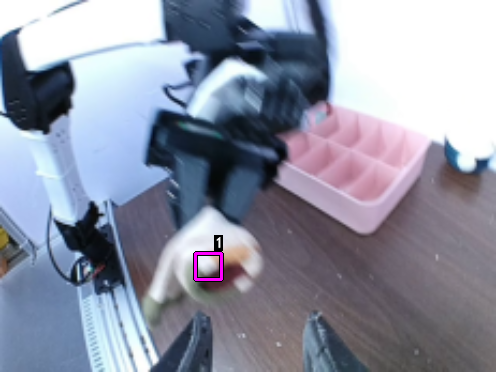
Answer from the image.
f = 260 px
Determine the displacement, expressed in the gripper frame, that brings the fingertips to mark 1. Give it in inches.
To get to mark 1: 0.8 in left, 0.5 in up and 0.8 in forward.
